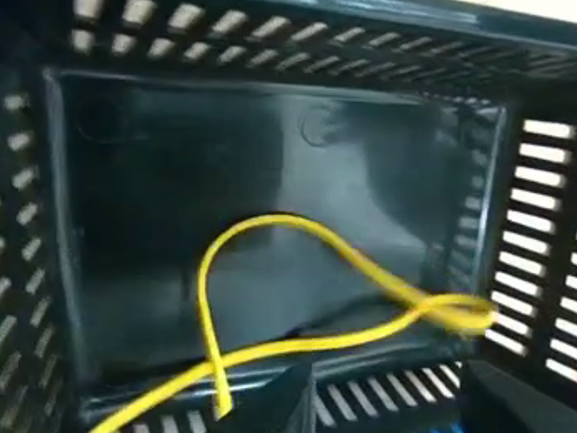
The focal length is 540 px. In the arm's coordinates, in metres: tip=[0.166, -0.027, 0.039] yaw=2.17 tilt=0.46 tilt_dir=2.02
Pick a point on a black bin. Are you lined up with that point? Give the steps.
Black bin: at (125, 114)
Where the gripper would land: (296, 286)
Offset right in the image: about -0.038 m
Offset up in the image: about 0.049 m
Image right, in the arm's axes = (cos(yaw), sin(yaw)) = (cos(2.17), sin(2.17)) = (-0.564, 0.826)
Image up, in the arm's axes = (-sin(yaw), cos(yaw)) = (-0.826, -0.564)
Move = offset right * image right + offset up * image up = -0.038 * (-0.564, 0.826) + 0.049 * (-0.826, -0.564) = (-0.019, -0.059) m
Target = tip + move = (0.166, -0.027) + (-0.019, -0.059) = (0.147, -0.086) m
Distance to move = sqrt((-0.019)^2 + (-0.059)^2) = 0.062 m
Lined up (within 0.02 m)? 0.062 >= 0.02, so no
